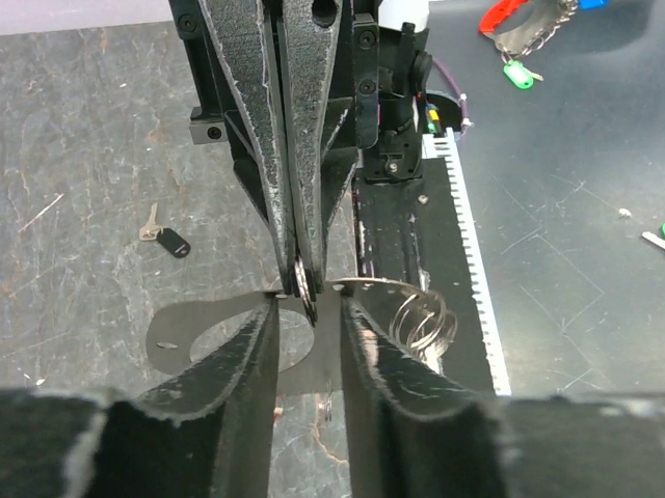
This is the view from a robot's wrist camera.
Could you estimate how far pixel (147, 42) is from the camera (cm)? ~69.9 cm
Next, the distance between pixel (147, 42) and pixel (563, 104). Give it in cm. ~62.1 cm
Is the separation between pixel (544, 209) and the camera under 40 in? yep
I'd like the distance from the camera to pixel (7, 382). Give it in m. ~0.441 m
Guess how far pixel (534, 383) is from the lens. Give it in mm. ~424 mm
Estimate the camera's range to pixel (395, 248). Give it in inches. ~19.7 in
